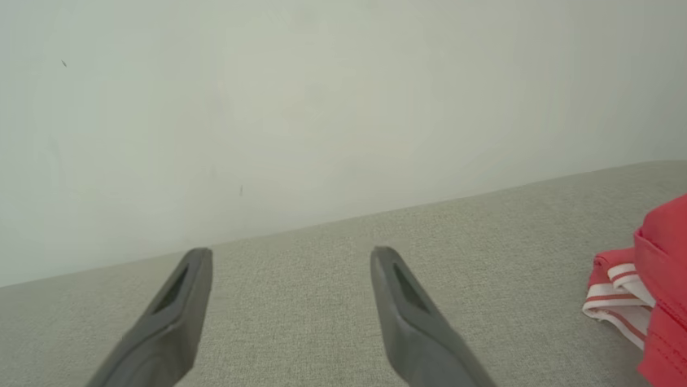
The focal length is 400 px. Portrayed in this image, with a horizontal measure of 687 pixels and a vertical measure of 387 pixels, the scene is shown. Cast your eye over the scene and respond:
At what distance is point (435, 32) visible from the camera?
0.521 meters

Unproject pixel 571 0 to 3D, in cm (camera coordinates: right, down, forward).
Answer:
(27.1, -23.0, 51.0)

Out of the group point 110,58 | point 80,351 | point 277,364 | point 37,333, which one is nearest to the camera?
point 277,364

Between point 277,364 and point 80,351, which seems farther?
point 80,351

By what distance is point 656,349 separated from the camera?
17.6cm

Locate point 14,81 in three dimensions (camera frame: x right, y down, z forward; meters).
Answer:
(-0.468, -0.162, 0.528)

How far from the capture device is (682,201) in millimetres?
215

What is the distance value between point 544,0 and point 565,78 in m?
0.101

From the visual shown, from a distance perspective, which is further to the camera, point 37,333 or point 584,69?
point 584,69

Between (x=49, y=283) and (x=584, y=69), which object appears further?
(x=584, y=69)

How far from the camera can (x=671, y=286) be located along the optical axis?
0.612 ft

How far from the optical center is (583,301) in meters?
0.273

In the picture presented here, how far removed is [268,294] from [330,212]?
296 mm

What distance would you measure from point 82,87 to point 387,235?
1.551 ft

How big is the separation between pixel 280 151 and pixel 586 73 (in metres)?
0.412

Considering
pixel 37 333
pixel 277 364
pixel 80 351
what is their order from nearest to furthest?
1. pixel 277 364
2. pixel 80 351
3. pixel 37 333

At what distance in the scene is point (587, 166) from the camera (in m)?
0.597

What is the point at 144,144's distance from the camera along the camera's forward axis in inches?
22.53

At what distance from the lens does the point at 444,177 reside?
0.601m

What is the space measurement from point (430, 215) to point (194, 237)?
40.3 cm

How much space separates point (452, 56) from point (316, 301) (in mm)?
372

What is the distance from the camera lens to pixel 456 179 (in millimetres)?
603

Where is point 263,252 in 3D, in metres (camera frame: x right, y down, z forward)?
(-0.084, 0.062, 0.413)
